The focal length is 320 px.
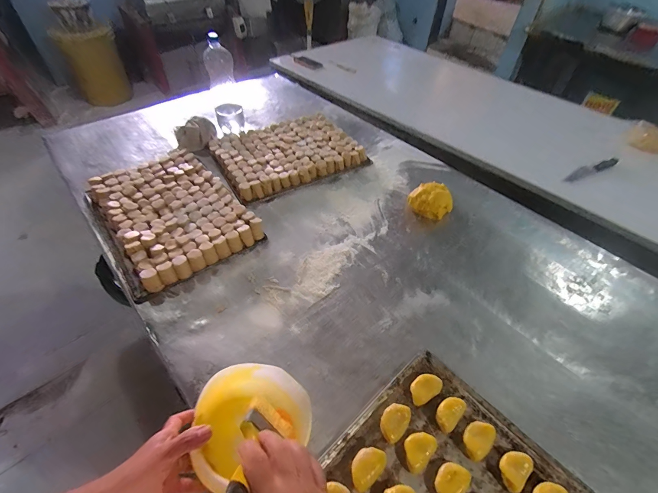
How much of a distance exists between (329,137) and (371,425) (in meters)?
0.877

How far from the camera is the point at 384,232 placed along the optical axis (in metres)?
0.879

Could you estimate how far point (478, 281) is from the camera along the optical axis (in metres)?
0.760

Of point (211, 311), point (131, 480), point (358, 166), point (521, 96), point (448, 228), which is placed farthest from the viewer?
point (521, 96)

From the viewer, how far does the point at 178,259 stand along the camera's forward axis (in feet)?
2.404

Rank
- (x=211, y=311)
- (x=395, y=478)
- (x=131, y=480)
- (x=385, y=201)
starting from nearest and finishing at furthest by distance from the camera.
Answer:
(x=131, y=480)
(x=395, y=478)
(x=211, y=311)
(x=385, y=201)

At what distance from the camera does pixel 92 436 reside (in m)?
1.259

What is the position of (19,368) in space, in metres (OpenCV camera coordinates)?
(-1.300, 0.515, 1.365)

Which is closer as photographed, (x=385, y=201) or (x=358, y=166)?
(x=385, y=201)

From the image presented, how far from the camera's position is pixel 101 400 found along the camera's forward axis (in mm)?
1311

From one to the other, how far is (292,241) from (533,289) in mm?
586

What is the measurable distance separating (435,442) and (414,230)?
0.512 metres

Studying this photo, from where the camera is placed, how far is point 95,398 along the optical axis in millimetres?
1313

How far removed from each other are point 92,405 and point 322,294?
3.956 ft

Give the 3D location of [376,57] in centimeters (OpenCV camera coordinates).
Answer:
(24.2, -97.3, 167.0)

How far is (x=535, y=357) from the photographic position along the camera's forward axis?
2.099ft

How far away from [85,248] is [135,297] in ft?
4.593

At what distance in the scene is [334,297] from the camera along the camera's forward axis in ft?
2.421

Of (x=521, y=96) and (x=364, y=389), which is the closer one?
(x=364, y=389)

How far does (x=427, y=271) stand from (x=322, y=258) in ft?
0.840

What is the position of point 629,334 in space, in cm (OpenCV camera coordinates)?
(63.5, 18.7, 68.8)

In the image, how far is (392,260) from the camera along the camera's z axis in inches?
32.01

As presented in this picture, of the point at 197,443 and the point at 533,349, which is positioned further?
the point at 533,349
